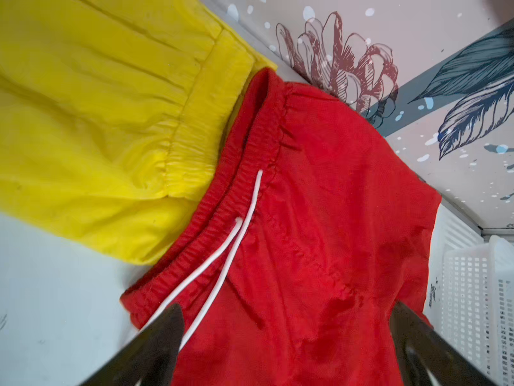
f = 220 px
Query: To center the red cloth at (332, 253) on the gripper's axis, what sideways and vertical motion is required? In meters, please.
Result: right: 0.074 meters and down: 0.141 meters
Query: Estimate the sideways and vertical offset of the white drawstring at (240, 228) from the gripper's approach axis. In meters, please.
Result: left: 0.046 meters and down: 0.054 meters
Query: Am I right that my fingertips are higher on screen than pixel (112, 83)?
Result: no
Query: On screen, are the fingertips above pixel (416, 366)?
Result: yes
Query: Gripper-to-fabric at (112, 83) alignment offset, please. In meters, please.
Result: left: 0.155 meters and up: 0.079 meters
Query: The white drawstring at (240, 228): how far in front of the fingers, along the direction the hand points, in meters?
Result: ~0.132 meters
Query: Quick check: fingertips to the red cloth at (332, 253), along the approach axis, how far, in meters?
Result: ~0.188 meters
